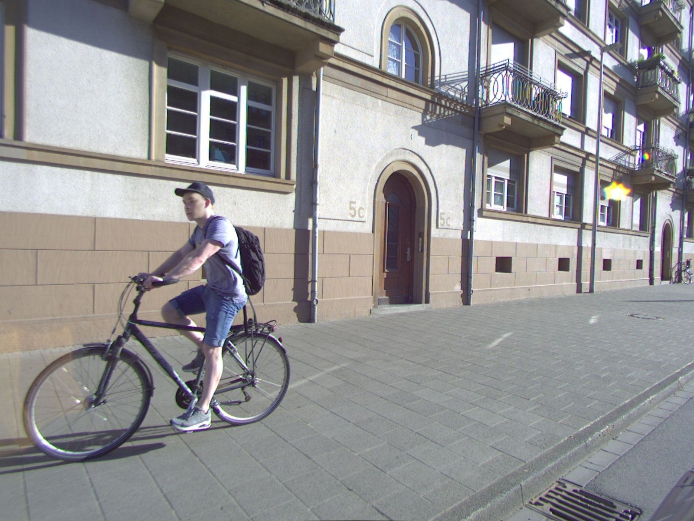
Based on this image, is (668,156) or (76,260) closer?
(76,260)

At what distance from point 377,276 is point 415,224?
5.89 feet

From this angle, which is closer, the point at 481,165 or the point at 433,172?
the point at 433,172

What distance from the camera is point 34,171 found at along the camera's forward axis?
522 cm

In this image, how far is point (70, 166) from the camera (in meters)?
5.44

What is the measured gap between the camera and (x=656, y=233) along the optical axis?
19.3 m

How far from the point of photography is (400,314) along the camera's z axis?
8.52 m

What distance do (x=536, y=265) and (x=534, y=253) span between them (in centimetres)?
38

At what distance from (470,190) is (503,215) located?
4.97 feet

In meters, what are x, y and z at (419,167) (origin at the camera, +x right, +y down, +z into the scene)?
(1.60, -1.95, 9.37)

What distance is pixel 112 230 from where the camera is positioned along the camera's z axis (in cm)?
574

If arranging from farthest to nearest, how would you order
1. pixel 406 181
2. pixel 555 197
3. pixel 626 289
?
pixel 626 289 → pixel 555 197 → pixel 406 181

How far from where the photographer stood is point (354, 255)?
8337mm

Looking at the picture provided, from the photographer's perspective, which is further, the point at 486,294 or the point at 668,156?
the point at 668,156

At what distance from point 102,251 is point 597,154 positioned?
15.5 m

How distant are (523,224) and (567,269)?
3042 millimetres

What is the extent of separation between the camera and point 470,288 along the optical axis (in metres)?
10.6

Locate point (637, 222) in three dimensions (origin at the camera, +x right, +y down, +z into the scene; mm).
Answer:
(12616, -1557, 18344)

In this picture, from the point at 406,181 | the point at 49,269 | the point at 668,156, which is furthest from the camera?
the point at 668,156

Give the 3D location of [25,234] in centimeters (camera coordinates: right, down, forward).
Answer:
(-380, -30, 518)

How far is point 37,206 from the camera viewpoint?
5.28 metres

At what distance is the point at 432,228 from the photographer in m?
9.72

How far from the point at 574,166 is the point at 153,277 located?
14.4 metres
